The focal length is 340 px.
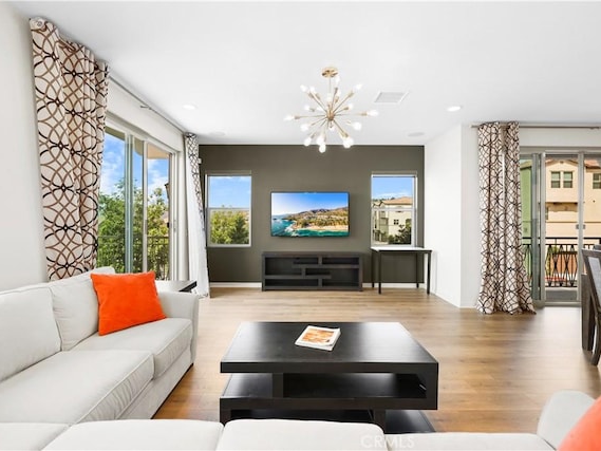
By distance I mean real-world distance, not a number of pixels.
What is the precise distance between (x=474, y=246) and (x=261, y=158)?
3636 millimetres

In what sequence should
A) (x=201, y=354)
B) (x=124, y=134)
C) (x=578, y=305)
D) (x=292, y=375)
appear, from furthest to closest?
(x=578, y=305), (x=124, y=134), (x=201, y=354), (x=292, y=375)

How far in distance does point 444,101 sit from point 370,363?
312 cm

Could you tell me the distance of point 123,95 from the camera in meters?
3.37

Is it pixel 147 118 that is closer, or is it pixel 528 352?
pixel 528 352

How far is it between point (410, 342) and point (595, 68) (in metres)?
2.92

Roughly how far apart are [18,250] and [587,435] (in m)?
2.77

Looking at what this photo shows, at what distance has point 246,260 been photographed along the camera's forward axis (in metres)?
5.93

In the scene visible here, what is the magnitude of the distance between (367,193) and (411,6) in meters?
3.97

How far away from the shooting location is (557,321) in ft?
13.0

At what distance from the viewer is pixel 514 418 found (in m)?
1.98

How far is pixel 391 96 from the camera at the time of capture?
3523mm

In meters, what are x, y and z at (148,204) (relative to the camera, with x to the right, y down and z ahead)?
(-1.90, -0.26, 4.20)

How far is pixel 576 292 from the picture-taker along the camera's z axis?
4905 mm

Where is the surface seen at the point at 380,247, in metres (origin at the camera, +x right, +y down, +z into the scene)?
(1.39, 0.38, 5.81)

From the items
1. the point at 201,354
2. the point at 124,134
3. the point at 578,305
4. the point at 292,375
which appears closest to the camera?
the point at 292,375

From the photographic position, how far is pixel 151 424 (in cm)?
107

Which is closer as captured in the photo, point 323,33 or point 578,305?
point 323,33

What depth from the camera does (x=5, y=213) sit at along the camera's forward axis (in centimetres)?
203

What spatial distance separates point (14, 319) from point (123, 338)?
591 millimetres

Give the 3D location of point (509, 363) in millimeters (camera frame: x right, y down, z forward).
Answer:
(1716, 1135, 2759)

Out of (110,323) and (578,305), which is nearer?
(110,323)

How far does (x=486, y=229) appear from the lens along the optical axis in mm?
4453
